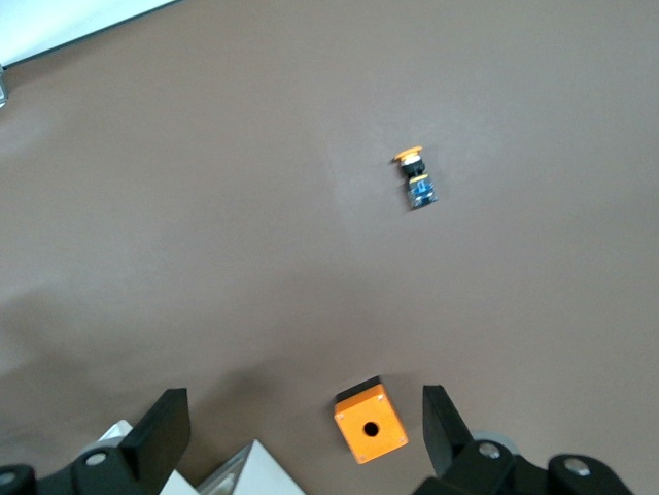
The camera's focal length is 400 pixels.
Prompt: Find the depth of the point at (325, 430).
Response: The depth is 597 millimeters.

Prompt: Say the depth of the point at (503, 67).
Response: Approximately 542 millimeters.

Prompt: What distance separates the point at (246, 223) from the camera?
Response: The camera is 577 millimeters from the point at (246, 223).

